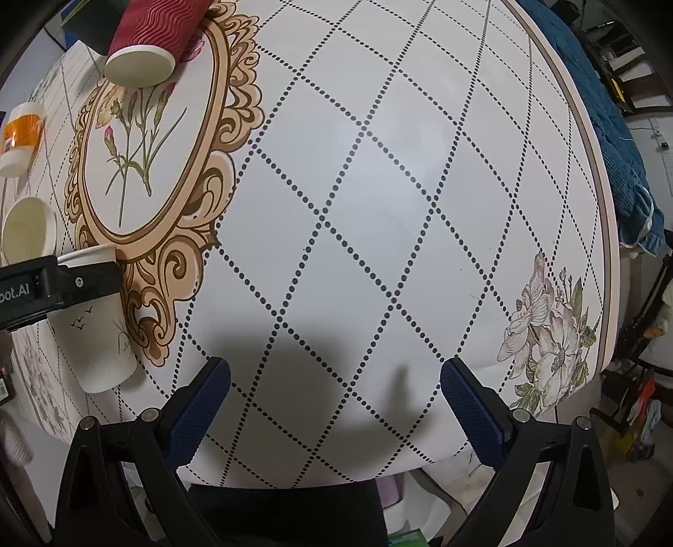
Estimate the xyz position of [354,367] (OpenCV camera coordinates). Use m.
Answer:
(0.013, 0.053, 0.162)

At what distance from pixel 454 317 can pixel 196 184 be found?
0.20m

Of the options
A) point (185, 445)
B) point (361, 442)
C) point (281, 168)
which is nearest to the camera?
point (185, 445)

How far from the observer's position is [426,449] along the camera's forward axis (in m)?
0.17

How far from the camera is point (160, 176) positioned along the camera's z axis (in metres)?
0.14

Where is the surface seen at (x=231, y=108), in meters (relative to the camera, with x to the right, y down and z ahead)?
(-0.072, -0.124, 0.140)

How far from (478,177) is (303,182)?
0.397 ft

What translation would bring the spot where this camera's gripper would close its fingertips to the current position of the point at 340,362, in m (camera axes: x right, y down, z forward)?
(0.003, 0.013, 0.033)

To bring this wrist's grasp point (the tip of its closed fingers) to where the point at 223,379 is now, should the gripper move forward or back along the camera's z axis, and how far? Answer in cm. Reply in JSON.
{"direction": "back", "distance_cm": 2.5}

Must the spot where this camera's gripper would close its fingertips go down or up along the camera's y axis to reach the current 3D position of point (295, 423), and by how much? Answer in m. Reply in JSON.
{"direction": "down", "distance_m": 0.062}

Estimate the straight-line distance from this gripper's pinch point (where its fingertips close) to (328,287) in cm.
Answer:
4.5

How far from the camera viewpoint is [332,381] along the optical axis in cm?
16.3

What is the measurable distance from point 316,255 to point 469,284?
0.10m

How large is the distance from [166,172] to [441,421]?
0.28m

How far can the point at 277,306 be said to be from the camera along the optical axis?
0.514 feet

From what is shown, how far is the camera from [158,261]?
5.95 inches

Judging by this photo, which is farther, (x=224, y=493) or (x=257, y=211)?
(x=224, y=493)

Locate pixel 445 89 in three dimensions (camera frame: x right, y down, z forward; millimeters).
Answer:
(84, -148, 141)

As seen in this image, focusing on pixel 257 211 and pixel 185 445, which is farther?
pixel 257 211

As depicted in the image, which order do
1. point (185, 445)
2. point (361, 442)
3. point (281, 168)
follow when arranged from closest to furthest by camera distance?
1. point (185, 445)
2. point (281, 168)
3. point (361, 442)

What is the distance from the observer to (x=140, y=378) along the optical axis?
160mm

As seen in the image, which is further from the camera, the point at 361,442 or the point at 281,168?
the point at 361,442

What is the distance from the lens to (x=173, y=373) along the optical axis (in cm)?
16.0

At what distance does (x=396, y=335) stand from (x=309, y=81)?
185mm

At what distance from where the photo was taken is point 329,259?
0.507 ft

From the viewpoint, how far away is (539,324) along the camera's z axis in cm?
16.4

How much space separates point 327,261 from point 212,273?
0.07 meters
